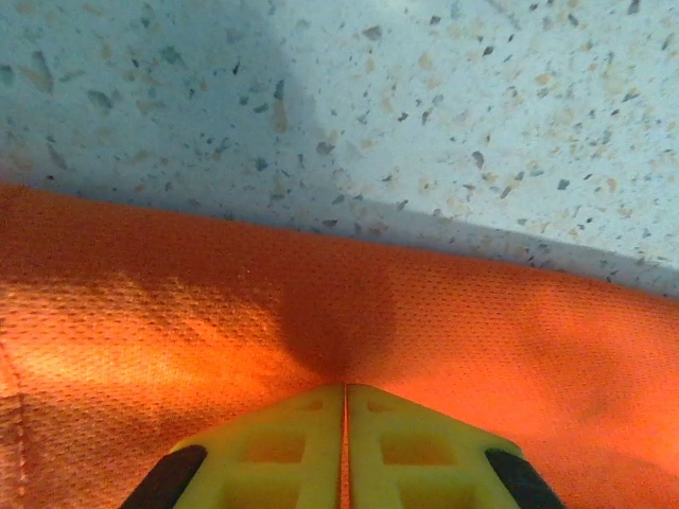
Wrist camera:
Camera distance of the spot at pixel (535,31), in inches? 3.4in
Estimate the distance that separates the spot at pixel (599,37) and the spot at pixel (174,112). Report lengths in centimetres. 9.1cm
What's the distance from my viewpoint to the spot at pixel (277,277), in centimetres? 7.6cm
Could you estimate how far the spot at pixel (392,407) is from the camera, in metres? 0.077m
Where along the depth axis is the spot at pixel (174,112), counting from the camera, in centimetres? 7.5cm
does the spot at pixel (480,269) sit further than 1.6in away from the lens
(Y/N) Y
